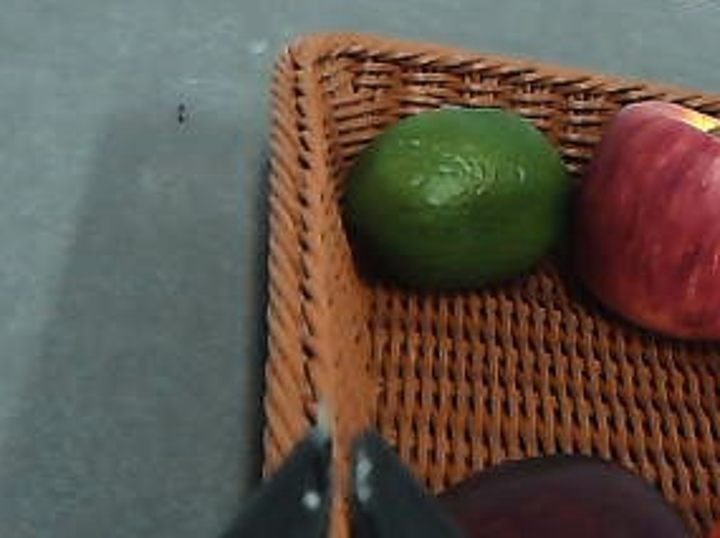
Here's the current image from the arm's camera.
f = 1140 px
The image puts the spot at pixel x=546, y=289 at a depth of 0.391 m.
The image puts the spot at pixel x=319, y=246 at a depth of 0.284 m.
The image puts the spot at pixel x=701, y=185 at a depth of 0.340 m.
The image puts the spot at pixel x=213, y=440 at a depth of 0.315 m.
